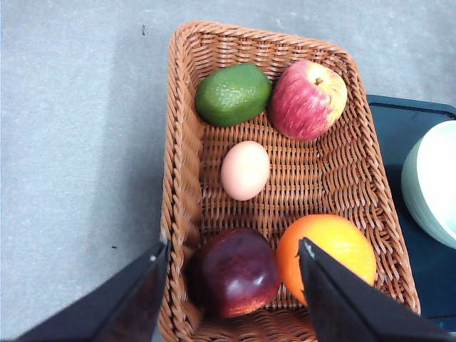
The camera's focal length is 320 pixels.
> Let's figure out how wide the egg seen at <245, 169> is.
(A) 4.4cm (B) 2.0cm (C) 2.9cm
A
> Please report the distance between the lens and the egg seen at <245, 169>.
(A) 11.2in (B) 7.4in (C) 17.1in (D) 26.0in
A
